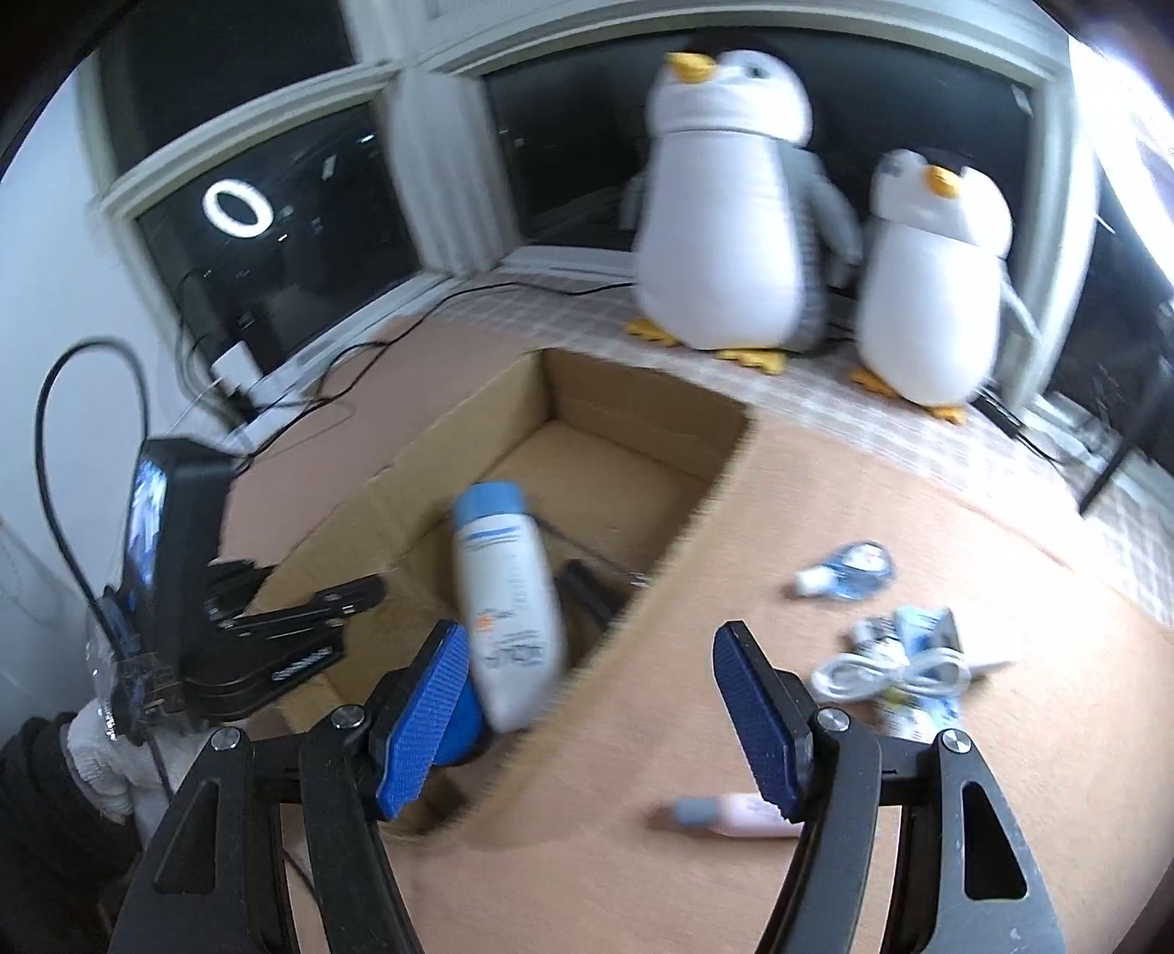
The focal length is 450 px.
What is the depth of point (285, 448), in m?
0.40
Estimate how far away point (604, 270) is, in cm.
51.6
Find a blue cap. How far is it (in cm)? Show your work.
Location: (495, 498)
Edges: (453, 510), (522, 493)
Size in pixels = √((522 - 453)² + (510 - 493)²) = 71 px
True size ≈ 4.3 cm
Depth = focal length · true size / size in pixels = 450 · 4.3 / 71 = 27.3 cm
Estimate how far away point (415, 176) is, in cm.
48.0
